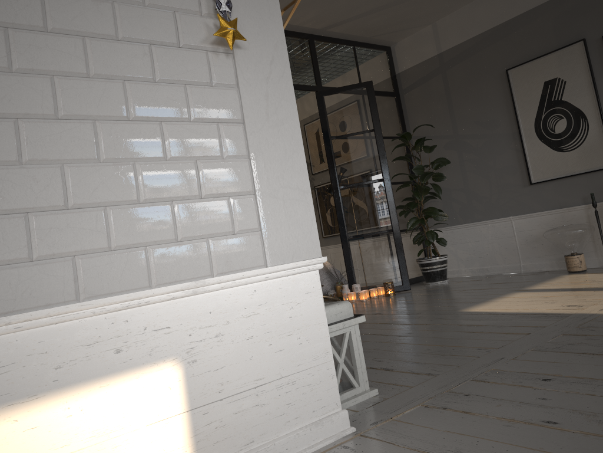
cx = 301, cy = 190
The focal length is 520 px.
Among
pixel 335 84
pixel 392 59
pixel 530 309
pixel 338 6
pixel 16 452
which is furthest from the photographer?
pixel 392 59

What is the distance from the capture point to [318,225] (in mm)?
8119

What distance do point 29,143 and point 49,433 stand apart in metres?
0.70

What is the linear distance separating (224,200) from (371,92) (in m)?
4.37

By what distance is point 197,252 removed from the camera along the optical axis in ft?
5.02

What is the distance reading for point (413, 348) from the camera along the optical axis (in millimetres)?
2846

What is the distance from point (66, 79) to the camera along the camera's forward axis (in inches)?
55.0

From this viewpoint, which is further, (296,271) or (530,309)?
(530,309)

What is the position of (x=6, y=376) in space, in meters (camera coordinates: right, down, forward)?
(-0.69, 0.43, 1.21)

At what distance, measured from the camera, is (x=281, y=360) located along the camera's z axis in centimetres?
167

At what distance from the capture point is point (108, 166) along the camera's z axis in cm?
142

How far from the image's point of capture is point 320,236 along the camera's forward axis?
319 inches

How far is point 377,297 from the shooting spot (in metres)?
5.36

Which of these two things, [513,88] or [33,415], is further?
[513,88]

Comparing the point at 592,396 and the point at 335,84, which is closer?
the point at 592,396

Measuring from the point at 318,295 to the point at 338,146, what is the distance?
4.04 m

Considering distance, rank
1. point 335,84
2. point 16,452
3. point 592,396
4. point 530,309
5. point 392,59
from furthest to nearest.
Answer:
point 392,59 > point 335,84 > point 530,309 > point 592,396 > point 16,452

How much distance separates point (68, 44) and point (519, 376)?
1979 mm

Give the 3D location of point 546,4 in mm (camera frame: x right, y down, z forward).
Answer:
(2422, -1838, 5146)

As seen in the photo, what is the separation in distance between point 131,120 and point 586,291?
3.50m

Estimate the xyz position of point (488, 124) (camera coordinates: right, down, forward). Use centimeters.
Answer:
(205, -72, 572)

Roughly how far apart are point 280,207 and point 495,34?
15.5ft

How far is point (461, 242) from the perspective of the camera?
6.08 m
